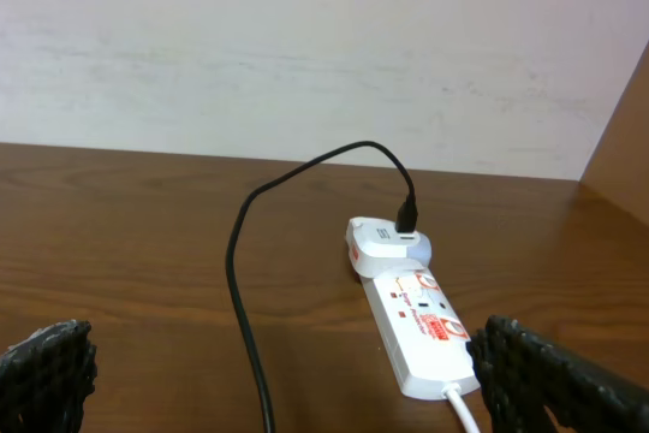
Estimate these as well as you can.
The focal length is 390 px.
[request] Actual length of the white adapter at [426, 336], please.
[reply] ~16.3 centimetres.
